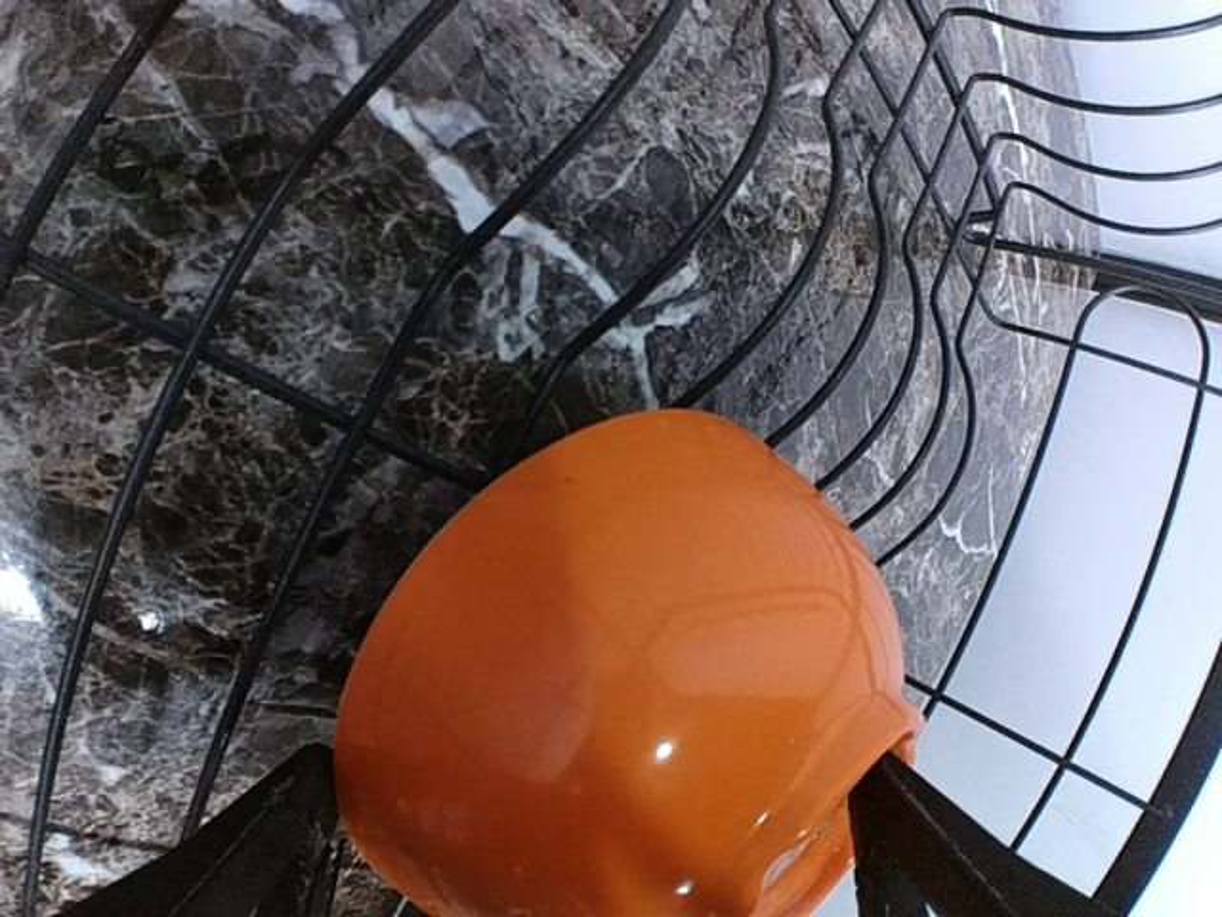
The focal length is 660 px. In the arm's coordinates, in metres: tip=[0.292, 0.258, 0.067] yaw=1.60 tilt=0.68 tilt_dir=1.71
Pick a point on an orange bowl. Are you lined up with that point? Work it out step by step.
Orange bowl: at (625, 692)
Going straight down, the gripper lands at: (595, 792)
Gap right in the picture ≈ -0.001 m
Gap up in the picture ≈ 0.027 m
Picture right, in the arm's axes = (cos(yaw), sin(yaw)) = (cos(1.60), sin(1.60)) = (-0.029, 1.000)
Picture up, in the arm's axes = (-sin(yaw), cos(yaw)) = (-1.000, -0.029)
Move = gap right · picture right + gap up · picture up = -0.001 · (-0.029, 1.000) + 0.027 · (-1.000, -0.029) = (-0.027, -0.002) m
New position = tip + move = (0.292, 0.258) + (-0.027, -0.002) = (0.265, 0.256) m
Distance to move = √((-0.027)² + (-0.002)²) = 0.027 m
Lined up (within 0.02 m)? 0.027 ≥ 0.02, so no
